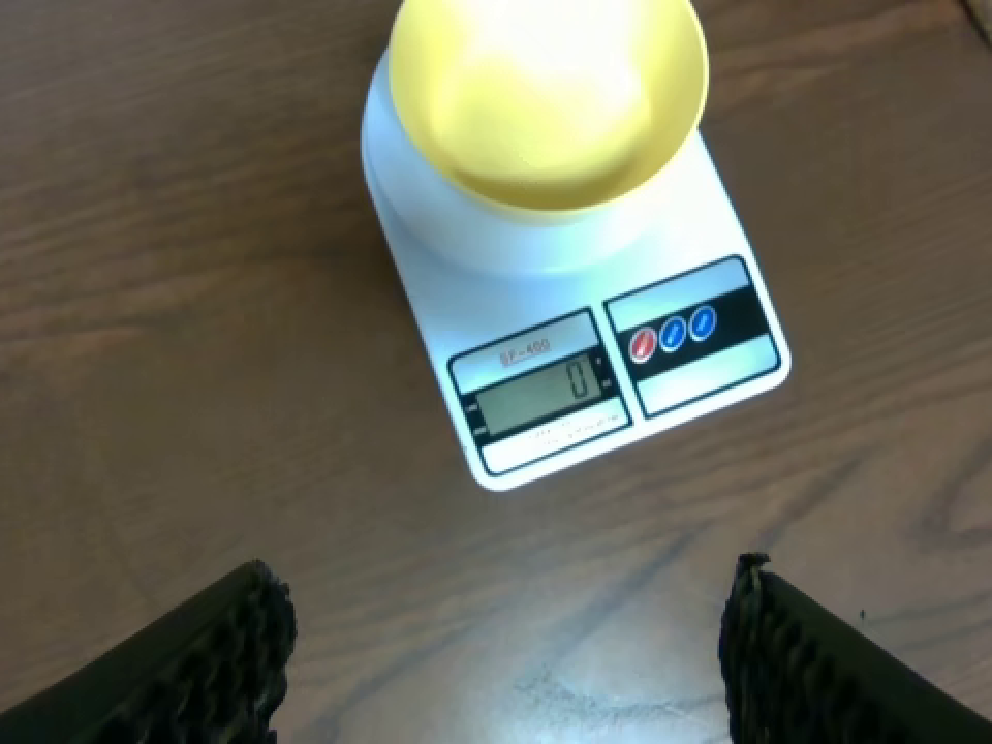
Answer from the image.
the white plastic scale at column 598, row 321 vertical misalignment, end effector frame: 3.8 cm down
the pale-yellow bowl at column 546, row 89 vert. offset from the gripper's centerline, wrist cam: 5.5 cm up
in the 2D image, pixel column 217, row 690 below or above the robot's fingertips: below
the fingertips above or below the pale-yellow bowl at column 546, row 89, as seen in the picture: below
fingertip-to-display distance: 20.0 cm
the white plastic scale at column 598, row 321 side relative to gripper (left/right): right
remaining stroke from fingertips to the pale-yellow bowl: 23.9 cm
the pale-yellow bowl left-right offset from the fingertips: 1.4 cm to the right
